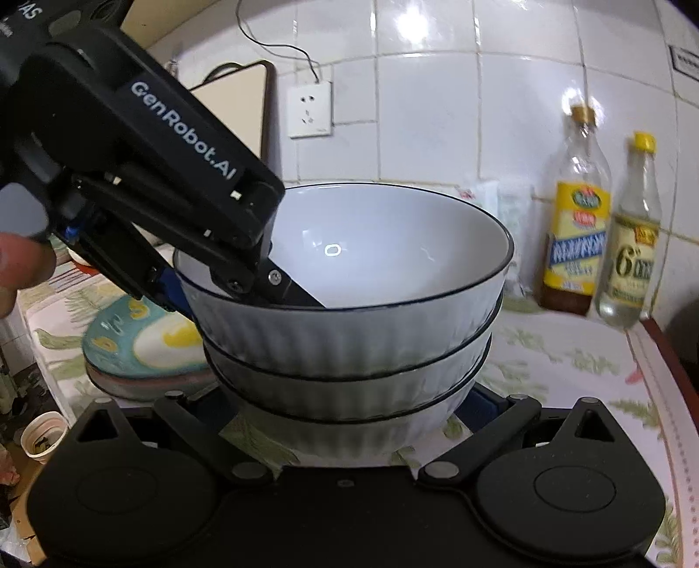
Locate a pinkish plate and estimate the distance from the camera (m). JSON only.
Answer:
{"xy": [131, 384], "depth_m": 0.169}

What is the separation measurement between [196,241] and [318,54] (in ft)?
1.688

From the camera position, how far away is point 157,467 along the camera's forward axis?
0.170ft

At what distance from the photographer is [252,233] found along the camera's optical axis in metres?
0.079

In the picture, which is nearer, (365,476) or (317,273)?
(365,476)

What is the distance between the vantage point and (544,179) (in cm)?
34.7

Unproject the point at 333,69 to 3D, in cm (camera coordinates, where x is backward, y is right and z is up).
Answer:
(-42.0, -1.8, 37.1)

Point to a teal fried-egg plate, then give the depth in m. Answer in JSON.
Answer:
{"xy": [149, 340], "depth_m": 0.257}

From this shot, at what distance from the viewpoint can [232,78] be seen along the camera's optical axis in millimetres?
489

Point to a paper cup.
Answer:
(42, 437)

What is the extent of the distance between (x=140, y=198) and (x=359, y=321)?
0.217ft

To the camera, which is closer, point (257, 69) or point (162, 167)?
point (162, 167)

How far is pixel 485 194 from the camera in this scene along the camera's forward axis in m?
0.374

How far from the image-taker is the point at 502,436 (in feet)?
0.215

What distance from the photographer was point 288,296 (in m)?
0.104

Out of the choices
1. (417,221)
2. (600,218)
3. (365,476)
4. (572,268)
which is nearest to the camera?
(365,476)

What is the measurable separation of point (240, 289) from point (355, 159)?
430 mm

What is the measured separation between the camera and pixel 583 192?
11.04 inches

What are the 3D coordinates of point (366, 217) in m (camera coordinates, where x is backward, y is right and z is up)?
(-0.154, 0.010, 0.042)

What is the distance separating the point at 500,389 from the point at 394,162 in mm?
352
